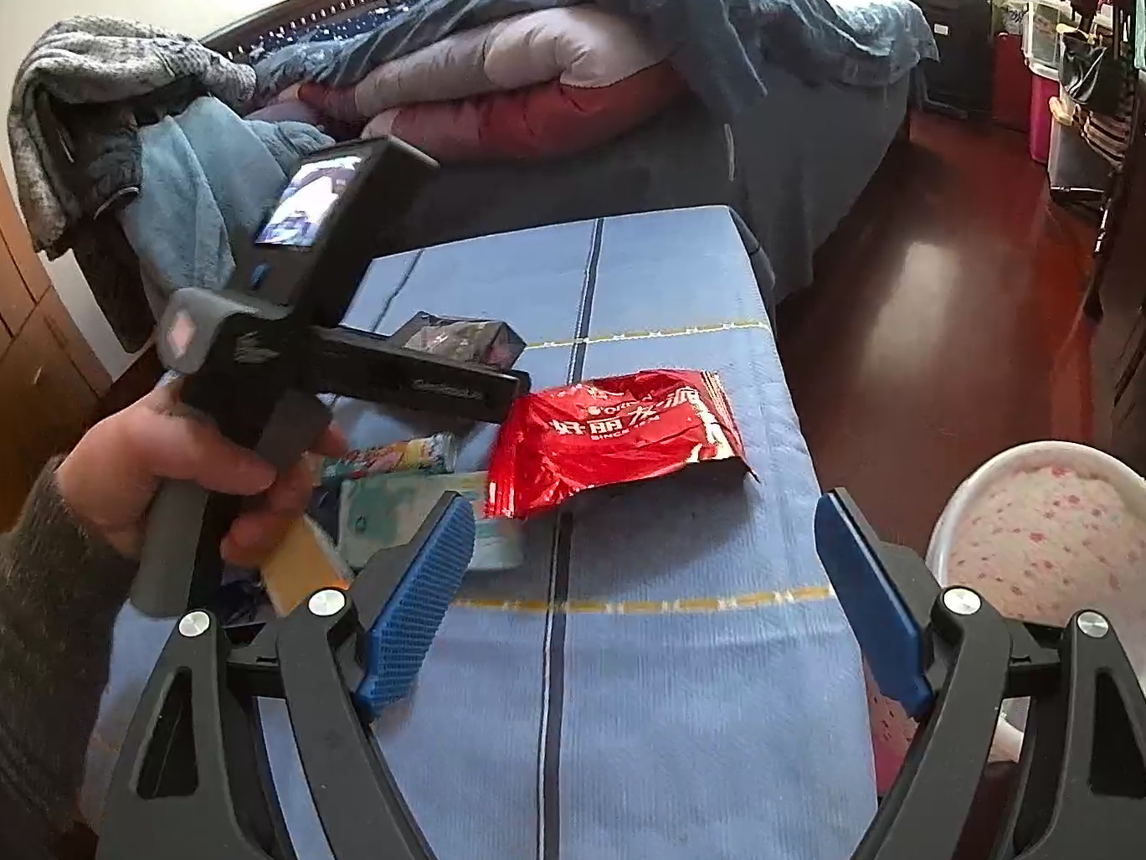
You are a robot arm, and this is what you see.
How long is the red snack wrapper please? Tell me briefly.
About 0.105 meters, I think.
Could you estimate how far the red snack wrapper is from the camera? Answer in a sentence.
The depth is 0.209 meters.
